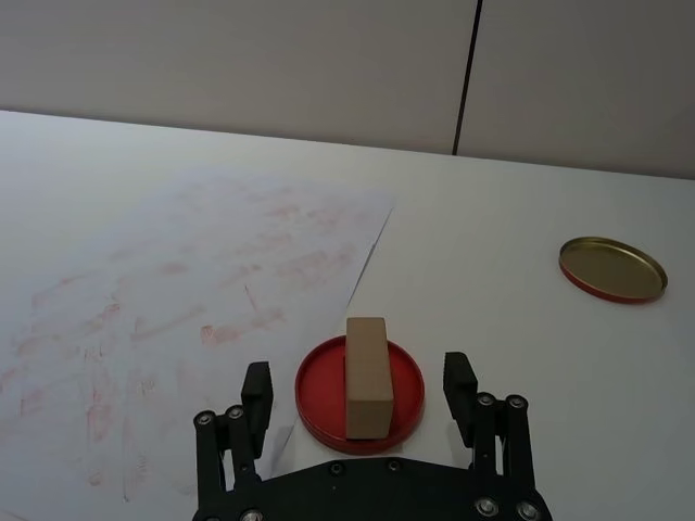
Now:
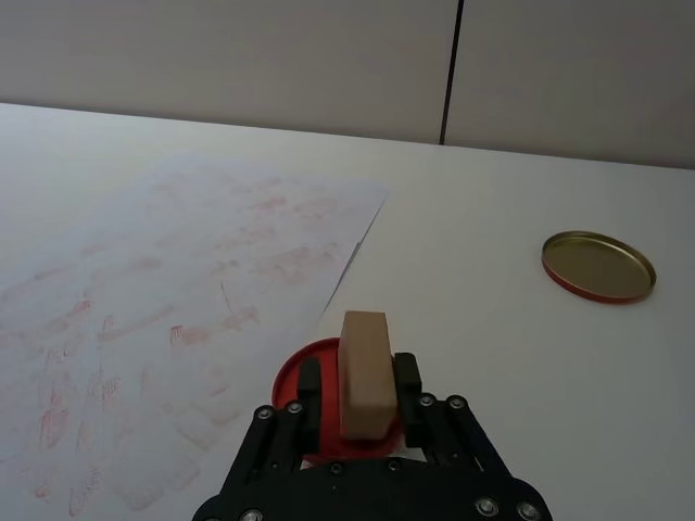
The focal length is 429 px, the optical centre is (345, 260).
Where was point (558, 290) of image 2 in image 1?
[574, 291]
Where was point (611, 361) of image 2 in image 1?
[630, 358]
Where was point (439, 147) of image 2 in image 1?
[452, 157]
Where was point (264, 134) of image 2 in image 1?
[279, 144]
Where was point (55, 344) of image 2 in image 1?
[91, 344]
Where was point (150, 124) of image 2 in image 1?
[167, 134]
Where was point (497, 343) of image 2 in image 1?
[519, 341]
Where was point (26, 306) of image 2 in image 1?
[59, 308]
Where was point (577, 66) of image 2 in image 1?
[583, 80]
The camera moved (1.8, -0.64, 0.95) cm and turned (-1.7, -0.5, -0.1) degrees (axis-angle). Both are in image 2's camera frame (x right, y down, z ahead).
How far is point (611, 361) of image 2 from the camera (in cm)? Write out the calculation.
Match in image 1: (630, 358)
Lens distortion: small
Corrected for the turn = (630, 358) rotated by (1.7, 0.5, 0.1) degrees = (633, 346)
Disparity in x = 633 - 611 = 22 px
Pixels from centre = 633 - 345 = 288 px
Depth = (focal length · move right - pixels from centre · move ahead) / disparity = (429 · 1.8 - 288 · 0.95) / 22 = (772.2 - 273.6) / 22 = 498.6 / 22 = 22.7 cm
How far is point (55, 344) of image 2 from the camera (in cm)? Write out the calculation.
Match in image 1: (91, 344)
Lens distortion: small
Corrected for the turn = (91, 344) rotated by (1.7, 0.5, 0.1) degrees = (97, 330)
Disparity in x = 97 - 55 = 42 px
Pixels from centre = 97 - 345 = -248 px
Depth = (focal length · move right - pixels from centre · move ahead) / disparity = (429 · 1.8 - (-248) · 0.95) / 42 = (772.2 - (-235.6)) / 42 = 1007.8 / 42 = 24.0 cm
